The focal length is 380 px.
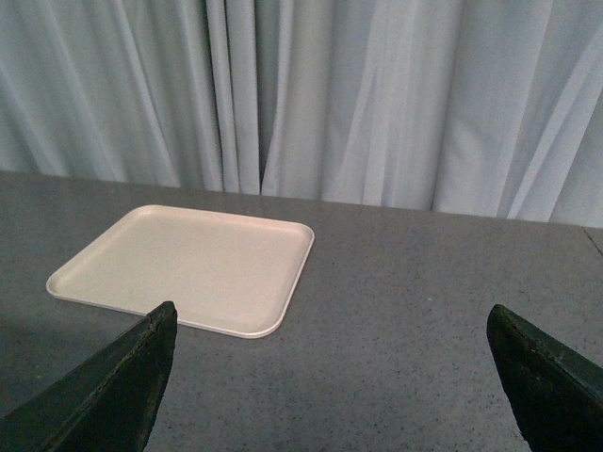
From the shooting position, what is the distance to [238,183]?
0.678 meters

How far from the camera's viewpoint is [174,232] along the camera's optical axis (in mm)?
579

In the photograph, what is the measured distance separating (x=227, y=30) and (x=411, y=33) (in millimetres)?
255

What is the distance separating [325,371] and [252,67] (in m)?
0.430

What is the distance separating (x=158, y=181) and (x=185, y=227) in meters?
0.185

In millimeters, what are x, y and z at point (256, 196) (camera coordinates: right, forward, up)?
(-82, 680, 62)

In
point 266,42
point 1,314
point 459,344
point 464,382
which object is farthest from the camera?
point 266,42

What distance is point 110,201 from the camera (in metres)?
0.674

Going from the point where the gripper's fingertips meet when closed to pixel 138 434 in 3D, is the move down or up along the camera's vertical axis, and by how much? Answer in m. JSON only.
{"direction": "down", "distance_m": 0.022}

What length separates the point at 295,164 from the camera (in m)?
0.640

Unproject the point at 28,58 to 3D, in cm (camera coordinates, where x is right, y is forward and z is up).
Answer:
(-47.7, 64.9, 30.0)

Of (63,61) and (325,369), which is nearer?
(325,369)

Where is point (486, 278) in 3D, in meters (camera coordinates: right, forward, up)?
(0.235, 0.474, -0.061)

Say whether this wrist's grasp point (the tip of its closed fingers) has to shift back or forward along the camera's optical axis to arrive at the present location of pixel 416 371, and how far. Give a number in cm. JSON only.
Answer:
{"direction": "forward", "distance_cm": 25.9}

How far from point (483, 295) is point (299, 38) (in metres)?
0.416

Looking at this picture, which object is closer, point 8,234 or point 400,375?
point 400,375

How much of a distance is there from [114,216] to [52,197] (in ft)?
0.545

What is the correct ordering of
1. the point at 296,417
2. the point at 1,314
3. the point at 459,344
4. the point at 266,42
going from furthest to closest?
the point at 266,42, the point at 1,314, the point at 459,344, the point at 296,417

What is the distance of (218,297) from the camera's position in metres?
0.450

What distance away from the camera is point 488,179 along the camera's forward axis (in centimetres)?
54.8

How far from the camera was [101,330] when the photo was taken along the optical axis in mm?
410

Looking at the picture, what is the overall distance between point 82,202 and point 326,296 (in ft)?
1.628

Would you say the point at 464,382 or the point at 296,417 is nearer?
the point at 296,417

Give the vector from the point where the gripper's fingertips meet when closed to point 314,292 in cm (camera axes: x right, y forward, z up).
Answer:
(0.7, 35.7, -5.3)

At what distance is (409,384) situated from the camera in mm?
348

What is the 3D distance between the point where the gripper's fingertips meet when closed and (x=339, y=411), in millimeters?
266

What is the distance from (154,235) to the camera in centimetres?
57.1
